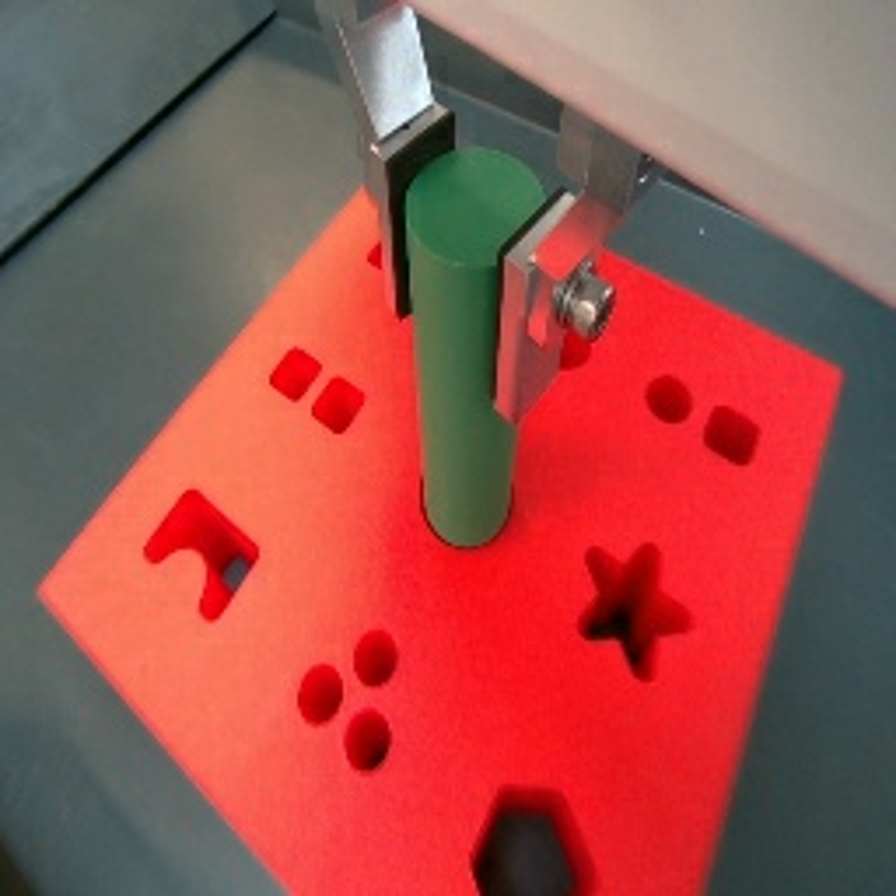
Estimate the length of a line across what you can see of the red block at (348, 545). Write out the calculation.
Physical span ≈ 24.2 cm
Edges: (119, 483), (763, 659)
Span in pixels = sqrt((763 - 119)^2 + (659 - 483)^2) = 668 px
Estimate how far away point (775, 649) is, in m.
0.22
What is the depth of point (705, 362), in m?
0.22
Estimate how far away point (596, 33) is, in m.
0.07
